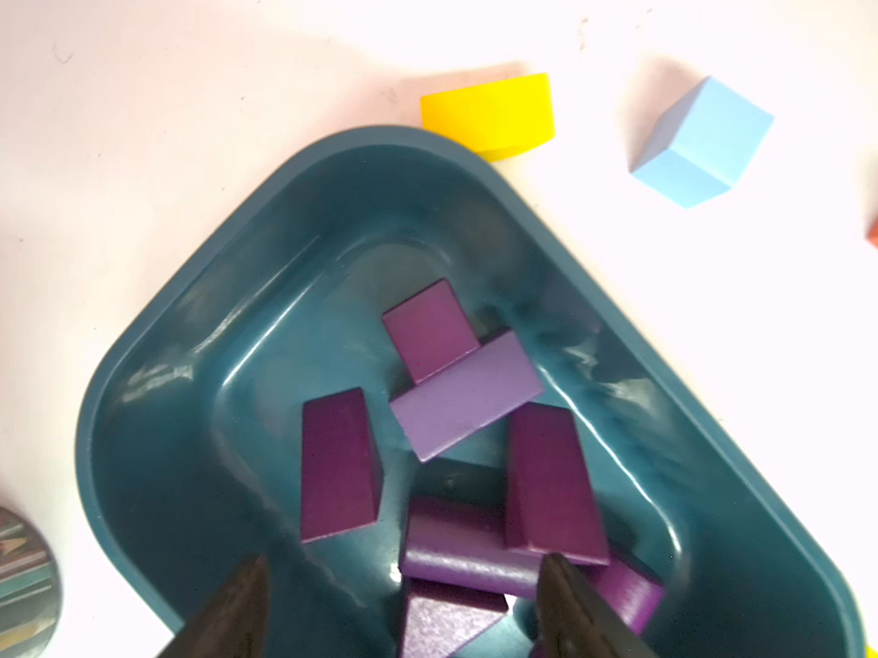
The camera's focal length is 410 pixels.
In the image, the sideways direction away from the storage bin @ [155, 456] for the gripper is right.
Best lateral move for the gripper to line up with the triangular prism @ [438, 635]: right.
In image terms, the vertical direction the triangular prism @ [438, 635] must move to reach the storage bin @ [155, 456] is up.
